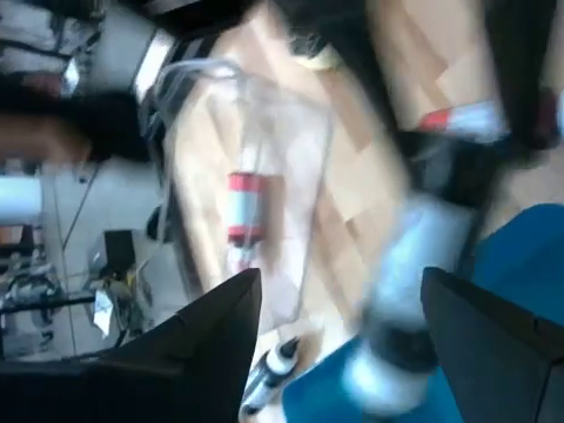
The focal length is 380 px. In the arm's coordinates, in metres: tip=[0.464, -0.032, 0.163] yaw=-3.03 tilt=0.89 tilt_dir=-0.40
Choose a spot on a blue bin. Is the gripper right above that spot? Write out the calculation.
Blue bin: pixel (552, 264)
Spot straight below the gripper: (379, 276)
Offset right in the picture ~ 0.007 m
Offset up in the picture ~ -0.006 m (measured parallel to the ground, though from here the point appears above the landing spot)
Picture right, in the arm's axes = (cos(yaw), sin(yaw)) = (cos(-3.03), sin(-3.03)) = (-0.994, -0.111)
Picture up, in the arm's axes = (-sin(yaw), cos(yaw)) = (0.111, -0.994)
Move = offset right * picture right + offset up * picture up = 0.007 * (-0.994, -0.111) + (-0.006) * (0.111, -0.994) = (-0.008, 0.005) m
Goal = tip + move = (0.464, -0.032) + (-0.008, 0.005) = (0.456, -0.027) m
Length of the move = sqrt((-0.008)**2 + 0.005**2) = 0.009 m
Lined up (within 0.02 m)? 0.009 < 0.02, so yes
